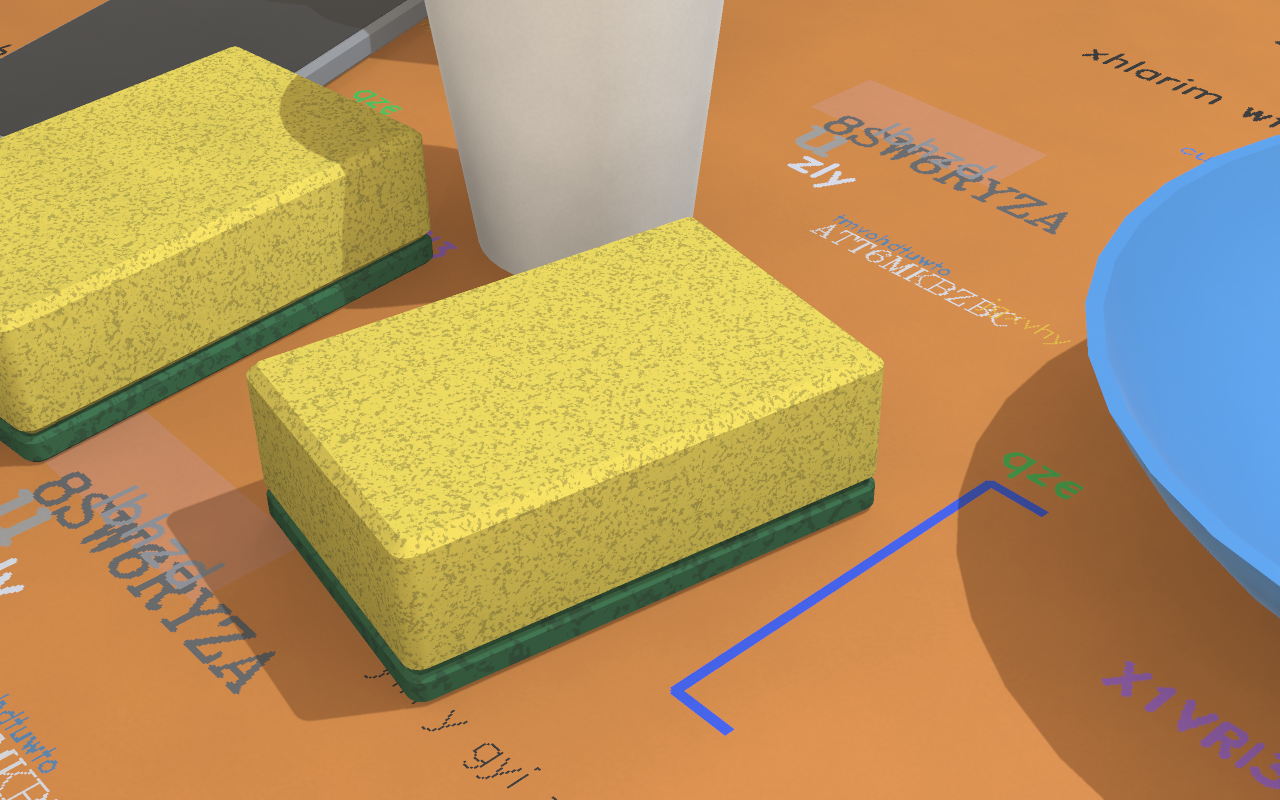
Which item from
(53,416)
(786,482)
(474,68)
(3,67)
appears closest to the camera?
(786,482)

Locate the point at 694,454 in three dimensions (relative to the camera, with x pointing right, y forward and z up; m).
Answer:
(0.009, 0.298, -0.009)

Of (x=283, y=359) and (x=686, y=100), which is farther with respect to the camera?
(x=686, y=100)

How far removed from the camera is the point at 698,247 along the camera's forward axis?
1.126ft

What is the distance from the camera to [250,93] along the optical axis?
0.401 m

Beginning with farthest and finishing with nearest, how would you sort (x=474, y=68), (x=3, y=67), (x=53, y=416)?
(x=3, y=67) > (x=474, y=68) > (x=53, y=416)

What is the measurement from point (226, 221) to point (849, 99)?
176 millimetres

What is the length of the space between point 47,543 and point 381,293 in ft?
0.315

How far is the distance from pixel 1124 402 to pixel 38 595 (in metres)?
0.185

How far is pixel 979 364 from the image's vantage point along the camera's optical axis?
0.369m

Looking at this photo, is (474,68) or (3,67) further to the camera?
(3,67)

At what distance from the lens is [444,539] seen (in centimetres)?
27.8

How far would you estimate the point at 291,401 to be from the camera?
305 millimetres

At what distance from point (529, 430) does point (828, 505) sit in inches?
2.33

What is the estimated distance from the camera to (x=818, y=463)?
1.039ft

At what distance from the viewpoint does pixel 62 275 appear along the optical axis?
13.40 inches

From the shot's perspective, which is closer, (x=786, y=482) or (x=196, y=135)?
(x=786, y=482)

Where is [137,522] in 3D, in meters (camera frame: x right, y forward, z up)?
(-0.091, 0.332, -0.022)

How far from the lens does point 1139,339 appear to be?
0.322m

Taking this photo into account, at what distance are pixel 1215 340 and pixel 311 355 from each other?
16.5 cm

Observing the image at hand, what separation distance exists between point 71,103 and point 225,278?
0.388ft

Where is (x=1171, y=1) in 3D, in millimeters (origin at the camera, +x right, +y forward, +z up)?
(147, 511, 111)

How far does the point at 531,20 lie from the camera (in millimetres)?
352
